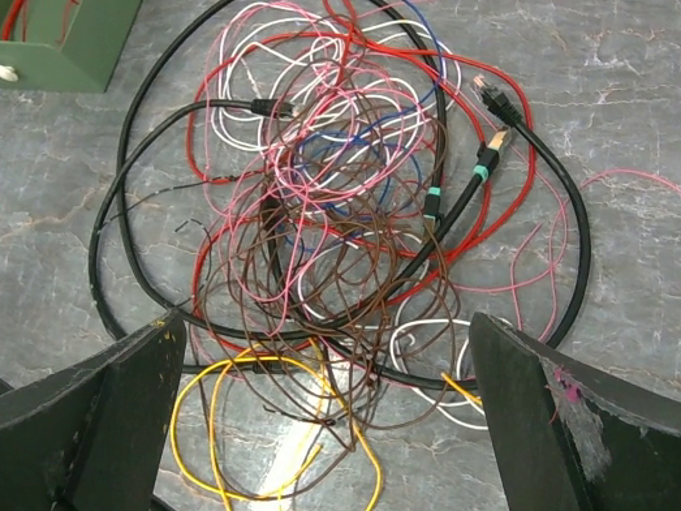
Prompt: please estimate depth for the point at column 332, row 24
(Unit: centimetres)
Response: Approximately 42.5 centimetres.

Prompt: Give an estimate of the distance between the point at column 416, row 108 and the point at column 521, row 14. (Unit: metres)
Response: Roughly 0.108 metres.

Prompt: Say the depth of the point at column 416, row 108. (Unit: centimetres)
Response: Maybe 37.7 centimetres.

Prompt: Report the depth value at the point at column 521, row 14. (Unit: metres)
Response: It's about 0.381 metres away.

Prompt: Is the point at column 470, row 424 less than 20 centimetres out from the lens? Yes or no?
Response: No

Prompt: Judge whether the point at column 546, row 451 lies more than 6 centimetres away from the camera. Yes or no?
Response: Yes

